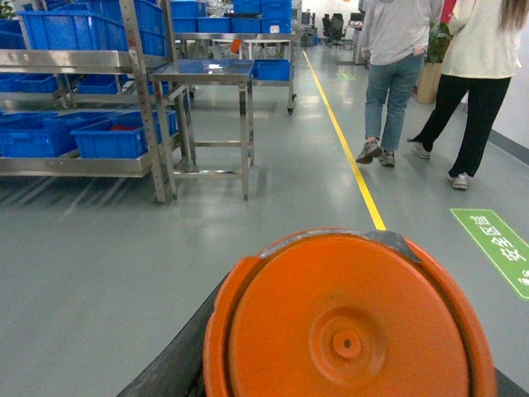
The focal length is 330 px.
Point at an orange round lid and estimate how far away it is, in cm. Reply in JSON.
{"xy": [333, 314], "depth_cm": 7.0}
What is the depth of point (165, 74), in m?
1.766
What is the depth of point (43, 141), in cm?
182.5
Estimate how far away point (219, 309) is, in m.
0.071
